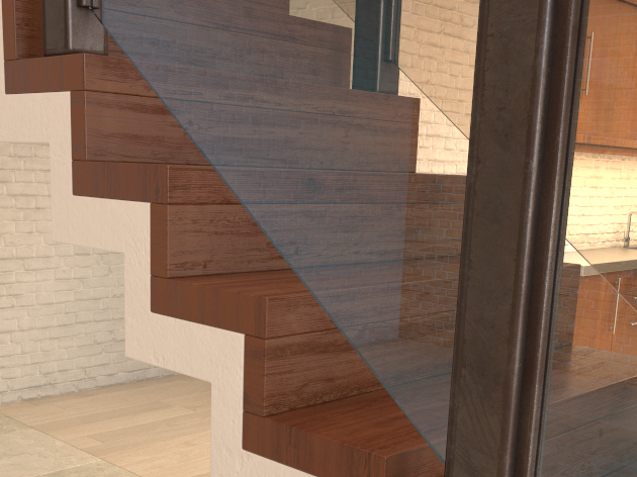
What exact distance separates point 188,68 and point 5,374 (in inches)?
169

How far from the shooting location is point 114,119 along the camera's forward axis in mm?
1714

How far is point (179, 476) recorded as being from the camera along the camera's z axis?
164 inches

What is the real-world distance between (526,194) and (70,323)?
16.3 feet

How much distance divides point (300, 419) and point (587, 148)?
0.60 meters

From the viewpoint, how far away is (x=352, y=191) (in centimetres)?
128

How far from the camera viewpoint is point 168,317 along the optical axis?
1.52 meters

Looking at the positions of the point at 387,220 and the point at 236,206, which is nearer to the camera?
the point at 387,220

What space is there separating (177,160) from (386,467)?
2.88 feet

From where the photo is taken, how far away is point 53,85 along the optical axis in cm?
174

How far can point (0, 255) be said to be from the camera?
526 centimetres

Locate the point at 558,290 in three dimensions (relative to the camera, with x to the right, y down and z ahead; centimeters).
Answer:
(29, 6, 105)

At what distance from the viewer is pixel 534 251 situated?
3.47 feet

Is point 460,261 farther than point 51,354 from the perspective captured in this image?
No

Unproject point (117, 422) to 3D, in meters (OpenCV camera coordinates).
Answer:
(-1.17, 1.06, 5.02)

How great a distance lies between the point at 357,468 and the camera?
1.22m

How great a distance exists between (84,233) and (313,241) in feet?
1.84

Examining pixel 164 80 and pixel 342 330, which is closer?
pixel 342 330

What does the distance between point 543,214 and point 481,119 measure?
0.45 feet

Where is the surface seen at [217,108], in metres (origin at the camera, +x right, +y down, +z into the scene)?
(-0.16, -0.21, 1.48)

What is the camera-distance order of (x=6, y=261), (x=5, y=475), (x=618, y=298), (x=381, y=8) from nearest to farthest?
(x=618, y=298)
(x=381, y=8)
(x=5, y=475)
(x=6, y=261)

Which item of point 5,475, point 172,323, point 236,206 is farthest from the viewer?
point 5,475

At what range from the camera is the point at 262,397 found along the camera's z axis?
4.45ft
